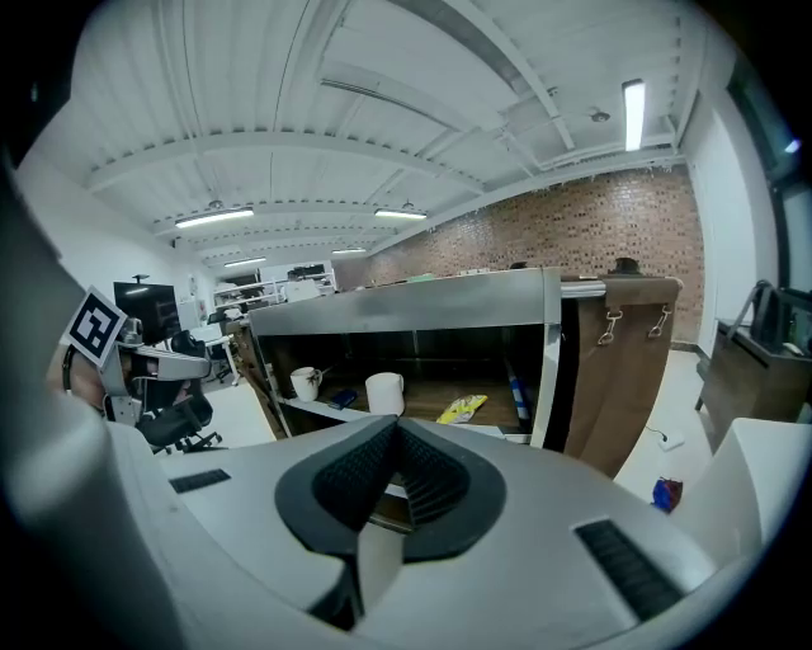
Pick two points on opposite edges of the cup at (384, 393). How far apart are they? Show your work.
Physical span ≈ 8.0 cm
Edges: (367, 394), (401, 393)
Span in the image = sqrt((401 - 367)^2 + (394 - 393)^2) = 34 px
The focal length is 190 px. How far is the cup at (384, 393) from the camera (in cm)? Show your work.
Depth = focal length * physical span / span in the image = 190 * 8.0 / 34 = 44.7 cm
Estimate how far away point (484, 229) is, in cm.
330.4
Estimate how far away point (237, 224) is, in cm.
283.9
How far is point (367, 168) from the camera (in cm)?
228.8
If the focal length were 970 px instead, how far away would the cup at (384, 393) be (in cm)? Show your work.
Depth = focal length * physical span / span in the image = 970 * 8.0 / 34 = 228.2 cm
